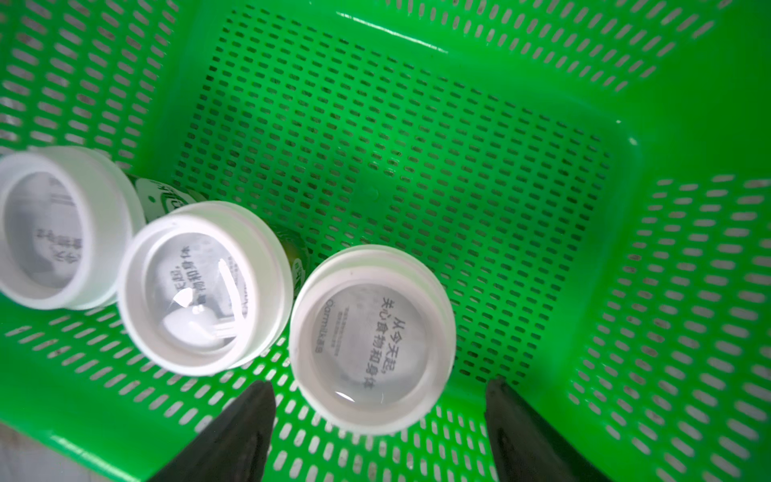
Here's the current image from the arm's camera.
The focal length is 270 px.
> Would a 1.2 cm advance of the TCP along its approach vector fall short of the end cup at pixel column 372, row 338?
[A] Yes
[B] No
A
